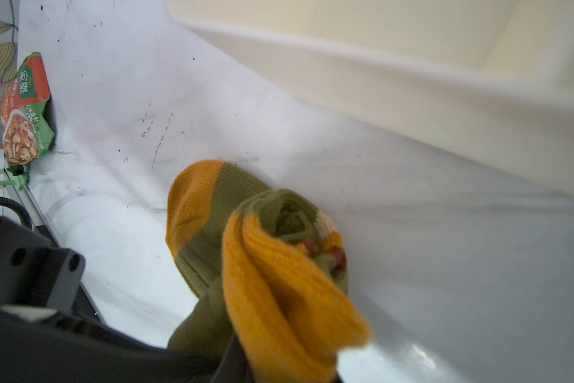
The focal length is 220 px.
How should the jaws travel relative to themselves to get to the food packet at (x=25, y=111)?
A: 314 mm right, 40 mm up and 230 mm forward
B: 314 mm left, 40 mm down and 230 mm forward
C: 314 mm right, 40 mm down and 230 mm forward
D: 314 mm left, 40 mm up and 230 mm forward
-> D: 314 mm left, 40 mm up and 230 mm forward
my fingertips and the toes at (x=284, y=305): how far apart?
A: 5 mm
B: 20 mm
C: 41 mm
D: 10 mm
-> C: 41 mm
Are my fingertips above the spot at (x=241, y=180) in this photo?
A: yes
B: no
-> B: no
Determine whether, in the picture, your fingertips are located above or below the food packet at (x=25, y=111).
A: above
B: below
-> B: below
